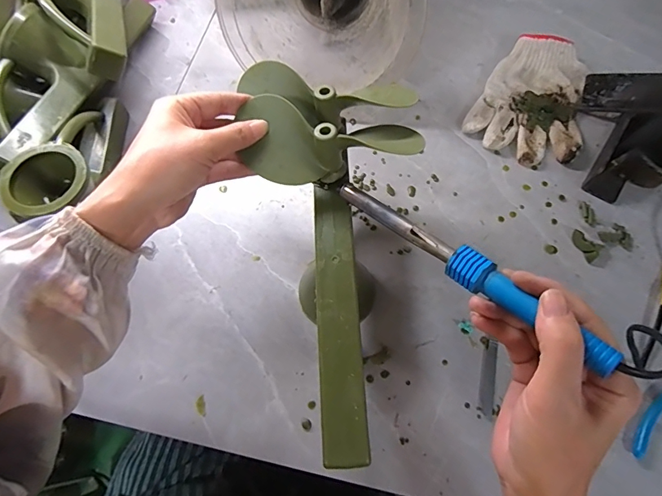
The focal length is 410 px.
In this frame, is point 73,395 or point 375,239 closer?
point 73,395

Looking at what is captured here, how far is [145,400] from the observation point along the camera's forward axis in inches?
15.36

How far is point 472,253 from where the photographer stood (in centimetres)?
27.3

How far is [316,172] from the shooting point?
0.352m

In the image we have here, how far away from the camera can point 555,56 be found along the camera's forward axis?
518mm

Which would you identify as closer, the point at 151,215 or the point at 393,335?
the point at 151,215

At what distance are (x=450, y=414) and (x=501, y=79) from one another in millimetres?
411

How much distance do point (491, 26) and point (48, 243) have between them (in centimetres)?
61.0

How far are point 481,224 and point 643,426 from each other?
23.6cm

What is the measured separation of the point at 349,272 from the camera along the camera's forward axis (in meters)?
0.339

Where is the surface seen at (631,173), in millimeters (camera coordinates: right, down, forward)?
(343, -85, 465)

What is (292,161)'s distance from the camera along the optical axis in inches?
13.61

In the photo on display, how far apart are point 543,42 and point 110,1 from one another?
53.4 centimetres

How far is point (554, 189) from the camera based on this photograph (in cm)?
47.1

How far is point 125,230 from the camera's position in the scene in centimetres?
28.0

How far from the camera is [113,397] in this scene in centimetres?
39.1

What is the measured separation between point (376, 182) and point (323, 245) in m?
0.163

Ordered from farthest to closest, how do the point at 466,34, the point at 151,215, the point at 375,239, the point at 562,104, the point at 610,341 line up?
the point at 466,34 → the point at 562,104 → the point at 375,239 → the point at 151,215 → the point at 610,341

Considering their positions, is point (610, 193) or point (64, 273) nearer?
point (64, 273)

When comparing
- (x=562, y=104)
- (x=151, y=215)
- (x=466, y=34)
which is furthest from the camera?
(x=466, y=34)

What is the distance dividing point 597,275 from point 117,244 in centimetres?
45.5

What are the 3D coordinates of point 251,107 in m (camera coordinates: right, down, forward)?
(-0.068, -0.119, 0.345)

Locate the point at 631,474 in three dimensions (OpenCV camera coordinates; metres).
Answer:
(0.264, 0.199, 0.357)
